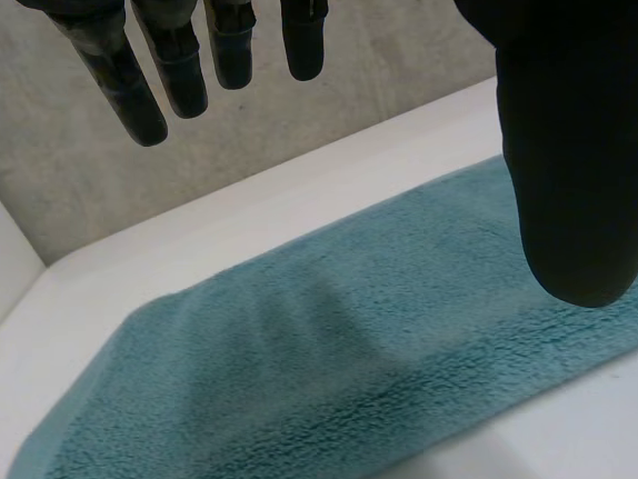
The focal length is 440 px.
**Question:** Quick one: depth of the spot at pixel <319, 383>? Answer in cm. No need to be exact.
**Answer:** Approximately 22 centimetres

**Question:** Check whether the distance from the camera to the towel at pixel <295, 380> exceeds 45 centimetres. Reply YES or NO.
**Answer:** NO

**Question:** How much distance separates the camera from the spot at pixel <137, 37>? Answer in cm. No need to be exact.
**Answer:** Approximately 57 centimetres

